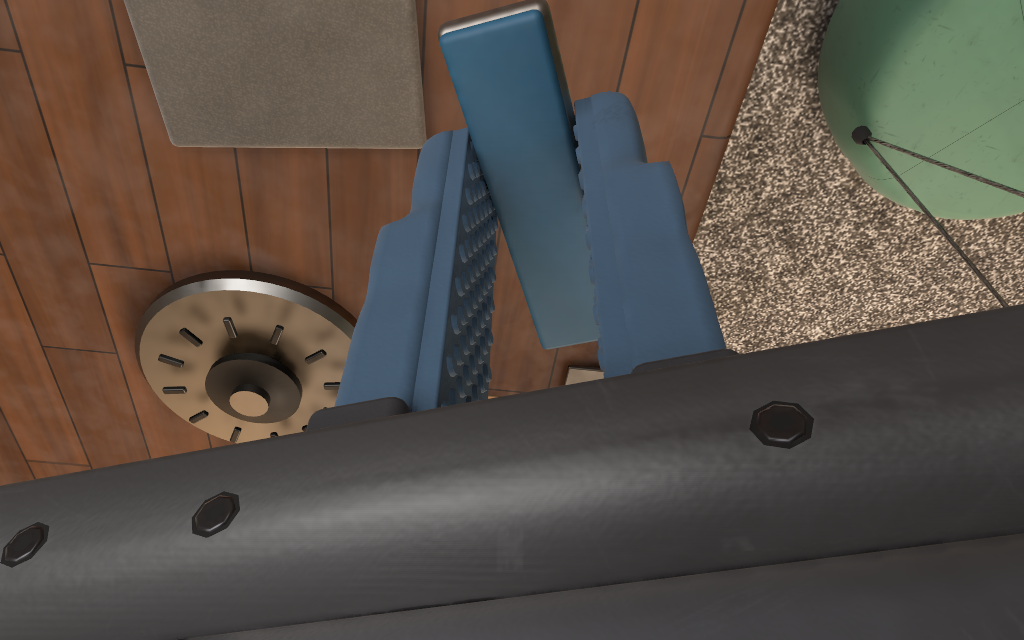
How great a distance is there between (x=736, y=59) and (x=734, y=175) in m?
0.929

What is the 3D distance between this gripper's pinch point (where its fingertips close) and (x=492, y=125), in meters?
0.017

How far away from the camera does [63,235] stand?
28.12 inches

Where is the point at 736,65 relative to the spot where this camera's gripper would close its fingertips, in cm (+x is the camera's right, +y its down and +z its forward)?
(17.6, -17.1, 44.6)

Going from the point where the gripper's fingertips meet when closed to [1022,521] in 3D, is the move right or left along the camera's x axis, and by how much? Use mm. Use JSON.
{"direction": "right", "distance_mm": 30}

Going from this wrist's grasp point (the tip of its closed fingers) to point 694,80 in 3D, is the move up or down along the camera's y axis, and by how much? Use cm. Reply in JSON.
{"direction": "up", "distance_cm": 16.2}

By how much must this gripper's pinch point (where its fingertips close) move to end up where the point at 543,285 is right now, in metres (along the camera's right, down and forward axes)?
(0.002, 0.025, 0.009)

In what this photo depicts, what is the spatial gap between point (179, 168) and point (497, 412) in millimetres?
681

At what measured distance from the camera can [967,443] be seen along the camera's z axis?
0.054 meters

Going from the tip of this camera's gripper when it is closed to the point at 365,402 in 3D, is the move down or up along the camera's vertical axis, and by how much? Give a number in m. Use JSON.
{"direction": "down", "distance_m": 0.043}

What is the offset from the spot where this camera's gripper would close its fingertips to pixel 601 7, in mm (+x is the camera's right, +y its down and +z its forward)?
(64, -206, 417)

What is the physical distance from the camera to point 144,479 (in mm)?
74

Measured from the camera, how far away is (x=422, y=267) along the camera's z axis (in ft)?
0.365

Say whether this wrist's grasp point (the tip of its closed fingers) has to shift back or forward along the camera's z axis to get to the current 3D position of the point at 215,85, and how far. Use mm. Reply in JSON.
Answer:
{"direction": "forward", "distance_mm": 449}

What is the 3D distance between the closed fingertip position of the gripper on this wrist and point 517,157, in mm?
12

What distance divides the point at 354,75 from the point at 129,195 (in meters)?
0.258

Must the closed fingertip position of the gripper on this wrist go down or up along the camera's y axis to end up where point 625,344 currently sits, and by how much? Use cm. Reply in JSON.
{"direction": "down", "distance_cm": 3.6}

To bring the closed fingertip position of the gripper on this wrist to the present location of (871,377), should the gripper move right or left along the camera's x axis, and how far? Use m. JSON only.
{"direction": "right", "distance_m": 0.025}

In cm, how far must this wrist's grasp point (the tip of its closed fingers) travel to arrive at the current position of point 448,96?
49.4

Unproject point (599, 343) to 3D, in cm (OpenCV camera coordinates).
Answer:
(1.1, 0.3, 9.5)
